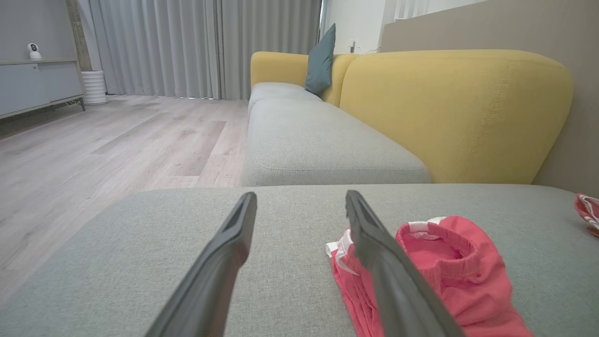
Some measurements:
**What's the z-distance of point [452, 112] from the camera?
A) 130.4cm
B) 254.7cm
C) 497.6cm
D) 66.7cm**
D)

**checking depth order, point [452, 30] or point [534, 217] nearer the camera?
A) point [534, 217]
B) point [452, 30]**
A)

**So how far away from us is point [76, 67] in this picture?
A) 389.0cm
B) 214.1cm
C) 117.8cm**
B)

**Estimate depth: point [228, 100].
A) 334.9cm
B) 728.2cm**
A)

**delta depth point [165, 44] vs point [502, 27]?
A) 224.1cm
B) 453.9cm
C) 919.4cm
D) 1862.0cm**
A)

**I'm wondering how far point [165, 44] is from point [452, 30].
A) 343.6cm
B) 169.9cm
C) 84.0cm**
A)

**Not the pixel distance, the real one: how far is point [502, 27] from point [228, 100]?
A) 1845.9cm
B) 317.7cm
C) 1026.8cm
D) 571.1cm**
B)

